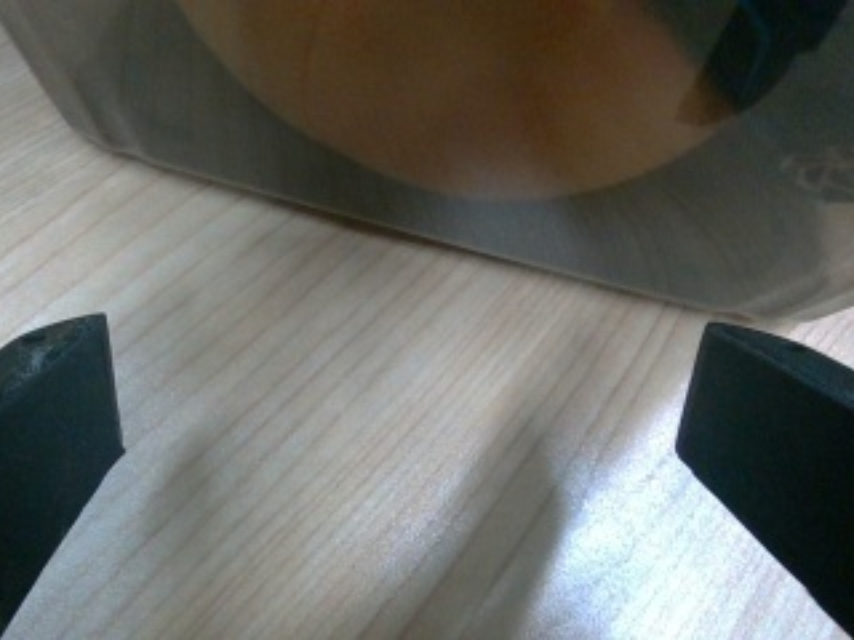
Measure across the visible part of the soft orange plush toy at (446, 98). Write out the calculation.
Actual span ≈ 6.1 cm
Edge pixels: (257, 98), (708, 98)
Span in the image = 708 - 257 = 451 px
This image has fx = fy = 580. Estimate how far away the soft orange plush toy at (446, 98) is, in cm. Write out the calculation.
Depth = focal length × actual span / span in the image = 580 × 6.1 / 451 = 7.8 cm
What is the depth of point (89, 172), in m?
0.138
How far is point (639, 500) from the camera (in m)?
0.117
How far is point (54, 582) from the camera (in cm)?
10.2
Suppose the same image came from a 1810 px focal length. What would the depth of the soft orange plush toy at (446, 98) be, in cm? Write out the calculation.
Depth = focal length × actual span / span in the image = 1810 × 6.1 / 451 = 24.5 cm
